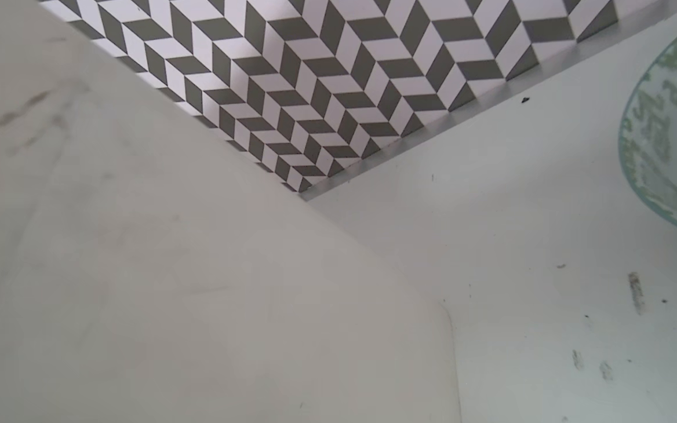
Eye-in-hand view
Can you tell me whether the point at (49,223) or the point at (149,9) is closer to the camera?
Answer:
the point at (49,223)
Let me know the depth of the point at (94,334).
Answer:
3.5 inches
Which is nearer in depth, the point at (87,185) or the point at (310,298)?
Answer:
the point at (87,185)
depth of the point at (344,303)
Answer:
6.9 inches
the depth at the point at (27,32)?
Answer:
3.9 inches
